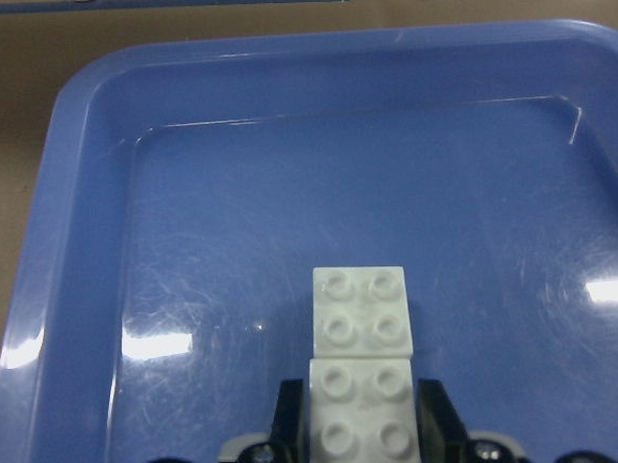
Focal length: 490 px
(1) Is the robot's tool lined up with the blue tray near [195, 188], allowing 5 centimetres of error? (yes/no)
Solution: No
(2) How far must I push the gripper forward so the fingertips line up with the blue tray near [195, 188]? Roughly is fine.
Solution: In the pointing direction, the distance still to close between the jaws and the blue tray near [195, 188] is 6 centimetres.
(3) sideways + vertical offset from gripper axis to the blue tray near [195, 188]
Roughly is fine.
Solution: In the gripper frame, pointing the fingers straight at the blue tray near [195, 188] calls for a shift of 7 centimetres to the left and 7 centimetres up.
